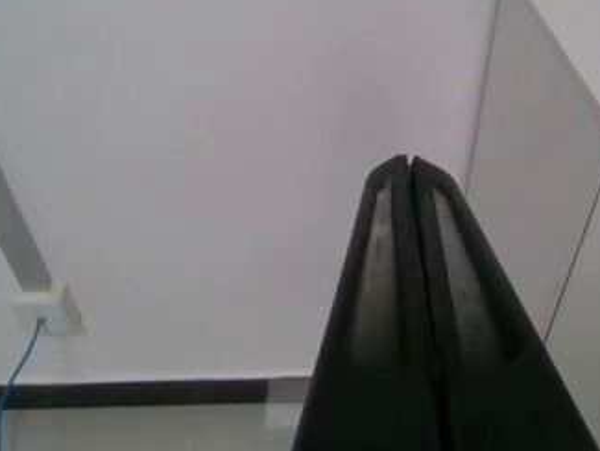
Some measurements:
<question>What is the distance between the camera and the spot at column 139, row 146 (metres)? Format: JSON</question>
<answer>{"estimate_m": 0.68}</answer>
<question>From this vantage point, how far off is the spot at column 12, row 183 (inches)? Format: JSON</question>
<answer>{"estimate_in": 28}</answer>
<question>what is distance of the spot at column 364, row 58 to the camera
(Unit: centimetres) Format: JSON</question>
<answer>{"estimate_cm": 60}</answer>
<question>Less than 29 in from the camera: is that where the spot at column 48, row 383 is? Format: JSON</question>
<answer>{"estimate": false}</answer>
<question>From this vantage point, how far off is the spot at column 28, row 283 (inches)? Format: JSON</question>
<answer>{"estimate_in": 32}</answer>
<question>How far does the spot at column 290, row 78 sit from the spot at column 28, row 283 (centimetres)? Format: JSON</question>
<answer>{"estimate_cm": 44}</answer>
